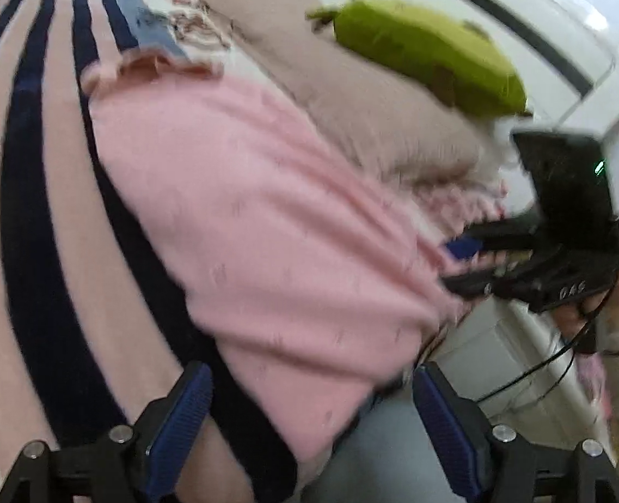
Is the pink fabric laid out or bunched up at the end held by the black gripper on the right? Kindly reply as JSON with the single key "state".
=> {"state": "bunched up"}
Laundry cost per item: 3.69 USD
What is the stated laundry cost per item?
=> 3.69 USD per item
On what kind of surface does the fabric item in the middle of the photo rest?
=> It rests on a soft cover with dark and pale stripes.
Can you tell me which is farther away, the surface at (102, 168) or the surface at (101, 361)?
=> The surface at (102, 168)
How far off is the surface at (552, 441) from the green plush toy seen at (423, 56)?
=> 27.9 inches
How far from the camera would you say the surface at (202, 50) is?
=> 15.8 inches
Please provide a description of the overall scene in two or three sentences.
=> A pink piece of fabric lies across a striped cover and is held at its right-hand end by a black gripper, while the blue-padded fingers of another gripper appear at the bottom of the view. Behind the fabric are a beige cushion or pillow and a green, plush-looking object. The image is somewhat blurred.
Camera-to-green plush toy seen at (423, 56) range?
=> 17.0 inches
